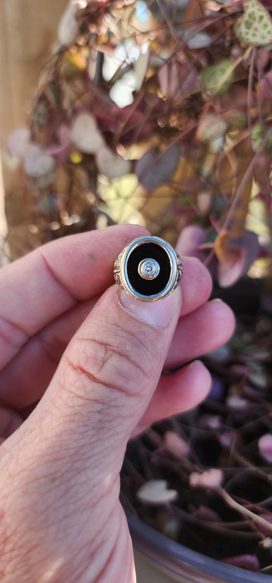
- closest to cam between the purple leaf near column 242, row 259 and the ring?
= ring
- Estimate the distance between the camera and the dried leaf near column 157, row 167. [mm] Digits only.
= 195
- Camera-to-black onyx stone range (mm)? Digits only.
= 148
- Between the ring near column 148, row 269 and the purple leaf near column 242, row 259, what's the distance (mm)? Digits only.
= 62
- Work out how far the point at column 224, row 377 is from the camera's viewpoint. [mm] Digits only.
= 234
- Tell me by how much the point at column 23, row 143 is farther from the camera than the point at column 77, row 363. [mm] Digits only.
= 68
